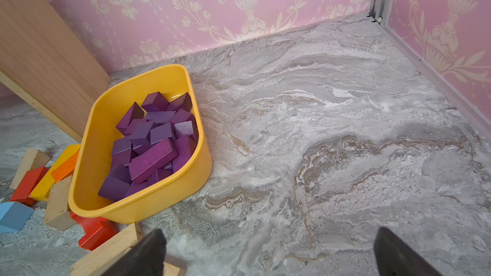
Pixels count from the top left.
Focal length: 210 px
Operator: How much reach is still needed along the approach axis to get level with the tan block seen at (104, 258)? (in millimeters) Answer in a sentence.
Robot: The fingertips would draw level with the tan block seen at (104, 258) after a forward move of 87 millimeters.
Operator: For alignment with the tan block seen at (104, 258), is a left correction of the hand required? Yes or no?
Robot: Yes
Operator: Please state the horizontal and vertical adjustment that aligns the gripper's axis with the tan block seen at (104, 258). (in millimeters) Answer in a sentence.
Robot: The in-plane displacement from the gripper axis to the tan block seen at (104, 258) amounts to 186 millimeters left and 152 millimeters down.
